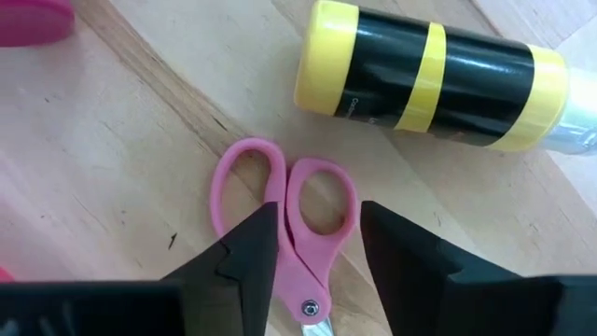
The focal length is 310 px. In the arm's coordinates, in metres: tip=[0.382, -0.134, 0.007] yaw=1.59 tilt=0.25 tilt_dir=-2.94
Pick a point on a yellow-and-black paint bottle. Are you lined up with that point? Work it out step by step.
Yellow-and-black paint bottle: pixel (439, 80)
Spot straight below the gripper: (325, 209)
Offset right in the picture ≈ 0.030 m
Offset up in the picture ≈ 0.044 m
Picture right, in the arm's axes = (cos(yaw), sin(yaw)) = (cos(1.59), sin(1.59)) = (-0.019, 1.000)
Picture up, in the arm's axes = (-sin(yaw), cos(yaw)) = (-1.000, -0.019)
Move = offset right * picture right + offset up * picture up = 0.030 * (-0.019, 1.000) + 0.044 * (-1.000, -0.019) = (-0.045, 0.029) m
Target = tip + move = (0.382, -0.134) + (-0.045, 0.029) = (0.337, -0.105) m
Length of the move = sqrt((-0.045)^2 + 0.029^2) = 0.054 m
Lined up (within 0.02 m)? 0.054 >= 0.02, so no
